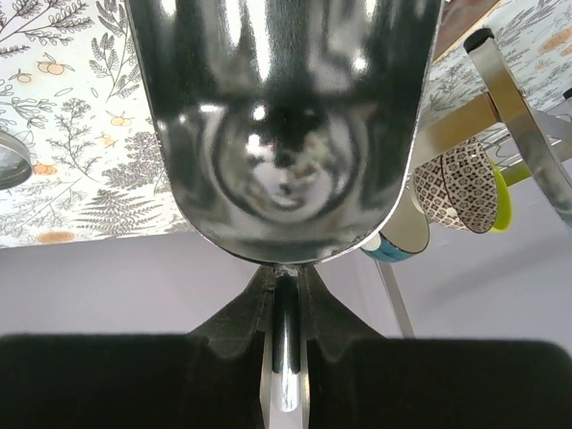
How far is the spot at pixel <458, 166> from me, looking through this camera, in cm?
about 44.3cm
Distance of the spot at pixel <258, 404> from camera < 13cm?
yep
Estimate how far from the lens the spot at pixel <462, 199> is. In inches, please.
about 17.5in
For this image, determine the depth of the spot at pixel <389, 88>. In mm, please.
about 96mm
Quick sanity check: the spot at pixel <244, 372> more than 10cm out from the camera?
nope
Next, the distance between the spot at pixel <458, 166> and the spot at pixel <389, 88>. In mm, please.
about 391mm
